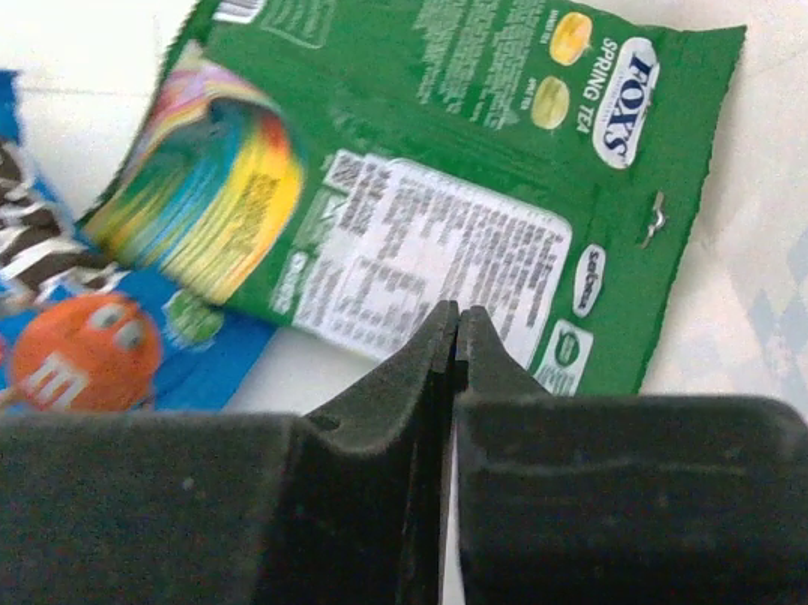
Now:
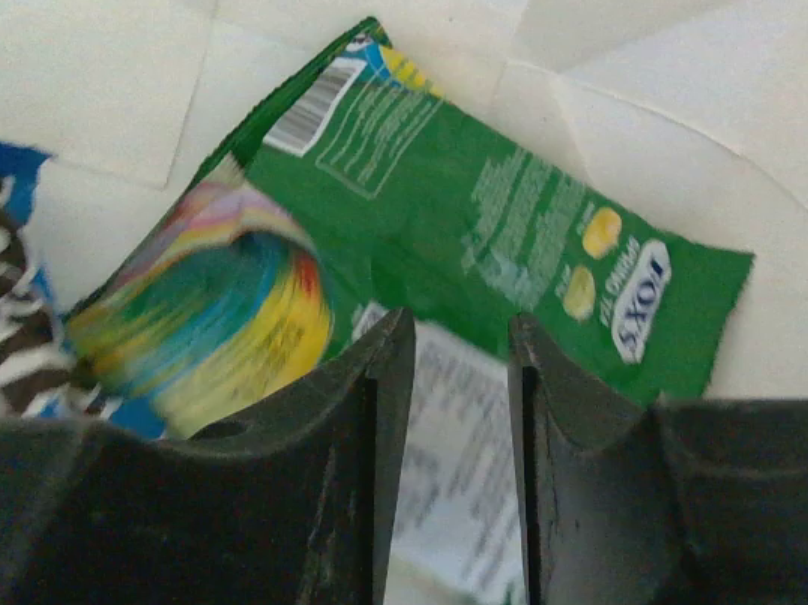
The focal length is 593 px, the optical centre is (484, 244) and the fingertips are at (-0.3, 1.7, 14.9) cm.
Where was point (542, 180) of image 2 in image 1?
out of view
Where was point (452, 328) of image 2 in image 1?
[423, 161]
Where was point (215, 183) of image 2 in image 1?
[184, 70]
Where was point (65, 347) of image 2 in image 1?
[76, 238]
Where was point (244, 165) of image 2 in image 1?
[203, 46]
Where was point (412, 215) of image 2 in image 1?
[359, 57]
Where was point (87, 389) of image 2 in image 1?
[99, 268]
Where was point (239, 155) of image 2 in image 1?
[199, 37]
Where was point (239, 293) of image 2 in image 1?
[213, 158]
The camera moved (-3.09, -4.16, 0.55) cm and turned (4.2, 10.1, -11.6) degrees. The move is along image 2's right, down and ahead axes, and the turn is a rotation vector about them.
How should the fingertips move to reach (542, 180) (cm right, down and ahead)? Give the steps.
In image 1: out of view, so can't triangulate
Depth by eye ~ 18.3 cm
Right of the camera = (x - centre x) * depth / focal length = (542 - 484) * 18.3 / 593 = 1.8 cm
Down from the camera = (y - centre y) * depth / focal length = (180 - 244) * 18.3 / 593 = -2.0 cm
Offset = (right, down, depth) - fingertips = (1.8, -2.0, 18.3) - (-0.3, 1.7, 14.9) = (2.1, -3.7, 3.4) cm
If I closed now, would that point be between the fingertips? no
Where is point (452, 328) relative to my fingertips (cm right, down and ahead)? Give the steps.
In image 1: (423, 161)
Lens distortion: small
Without the rotation = (423, 161) rotated by (-4.2, -10.1, 11.6) degrees = (330, 181)
Parallax in y = 181 - 328 = -147 px
Pixels from centre = 181 - 244 = -63 px
Depth = (focal length * move down - pixels from centre * move ahead) / parallax = (593 * (-4.16) - (-63) * 0.55) / (-147) = (-2466.88 - (-34.65)) / (-147) = -2432.23 / (-147) = 16.5 cm
Right of the camera = (x - centre x) * depth / focal length = (452 - 484) * 16.5 / 593 = -0.9 cm
Down from the camera = (y - centre y) * depth / focal length = (328 - 244) * 16.5 / 593 = 2.3 cm
Offset = (right, down, depth) - fingertips = (-0.9, 2.3, 16.5) - (-0.3, 1.7, 14.9) = (-0.6, 0.6, 1.6) cm
If I closed now, would that point be between the fingertips? maybe
